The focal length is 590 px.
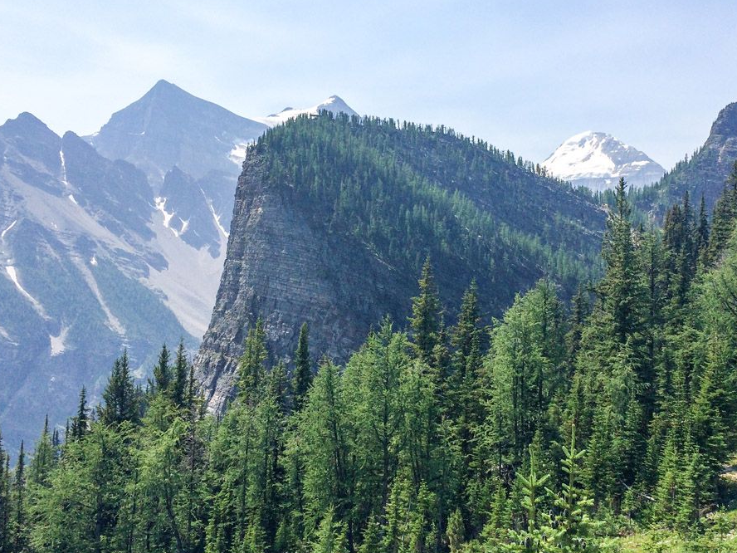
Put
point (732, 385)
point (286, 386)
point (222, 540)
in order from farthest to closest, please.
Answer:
point (286, 386)
point (222, 540)
point (732, 385)

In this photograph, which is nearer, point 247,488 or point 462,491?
point 462,491

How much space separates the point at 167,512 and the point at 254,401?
1437 centimetres

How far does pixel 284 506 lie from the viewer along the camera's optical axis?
4766cm

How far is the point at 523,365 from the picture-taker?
41105 mm

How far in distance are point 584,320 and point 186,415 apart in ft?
166

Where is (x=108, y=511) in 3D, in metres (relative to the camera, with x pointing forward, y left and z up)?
(48.95, 20.55, -18.62)

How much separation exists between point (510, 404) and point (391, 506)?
1110 centimetres

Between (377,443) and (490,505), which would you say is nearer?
(490,505)

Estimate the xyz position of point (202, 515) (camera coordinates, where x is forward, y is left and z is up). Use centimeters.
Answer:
(5299, 1427, -2075)

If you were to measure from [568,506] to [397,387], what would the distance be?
98.8 feet

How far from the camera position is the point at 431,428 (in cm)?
4330

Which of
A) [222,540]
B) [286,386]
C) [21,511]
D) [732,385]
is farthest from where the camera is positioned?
[286,386]

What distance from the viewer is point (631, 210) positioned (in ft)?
161

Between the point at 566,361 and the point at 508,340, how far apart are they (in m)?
12.6

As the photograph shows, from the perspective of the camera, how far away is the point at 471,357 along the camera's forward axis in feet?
173

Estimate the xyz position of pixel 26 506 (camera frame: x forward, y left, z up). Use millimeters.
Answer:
(62553, 34198, -23078)

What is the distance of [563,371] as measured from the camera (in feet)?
154

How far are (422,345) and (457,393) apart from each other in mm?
9744

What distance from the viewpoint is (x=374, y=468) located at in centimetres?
4428

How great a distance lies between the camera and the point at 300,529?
45.3 metres

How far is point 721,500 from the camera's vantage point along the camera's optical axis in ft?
88.6

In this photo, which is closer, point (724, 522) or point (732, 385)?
point (724, 522)
